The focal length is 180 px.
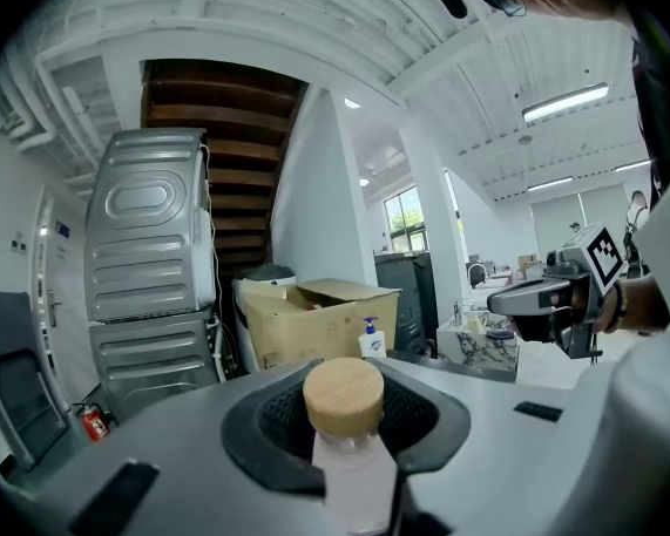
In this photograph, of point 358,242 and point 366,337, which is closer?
point 366,337

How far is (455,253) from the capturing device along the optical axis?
1.292 metres

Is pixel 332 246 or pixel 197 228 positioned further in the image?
pixel 332 246

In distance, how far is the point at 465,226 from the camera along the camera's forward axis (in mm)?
4237

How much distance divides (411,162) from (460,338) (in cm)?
162.3

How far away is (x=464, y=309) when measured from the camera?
3.390 feet

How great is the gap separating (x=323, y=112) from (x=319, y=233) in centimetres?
102.1

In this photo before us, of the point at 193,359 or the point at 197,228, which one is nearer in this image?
the point at 193,359

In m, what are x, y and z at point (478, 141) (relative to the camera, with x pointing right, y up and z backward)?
(2.142, 1.942, -1.903)

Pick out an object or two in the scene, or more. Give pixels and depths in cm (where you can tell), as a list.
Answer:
- wooden cap (344, 394): 6.4 cm
- bottle (358, 489)

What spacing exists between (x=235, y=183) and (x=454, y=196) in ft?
17.658

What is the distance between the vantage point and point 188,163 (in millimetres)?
572

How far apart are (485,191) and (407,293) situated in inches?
172.05

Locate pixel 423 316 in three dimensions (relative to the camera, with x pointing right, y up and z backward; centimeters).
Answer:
(78.7, -42.8, -145.1)

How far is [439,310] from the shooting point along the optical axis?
1.428 metres

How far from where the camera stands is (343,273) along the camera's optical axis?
1.140 m

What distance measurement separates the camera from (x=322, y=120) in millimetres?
1197

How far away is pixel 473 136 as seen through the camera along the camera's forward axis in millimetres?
1824
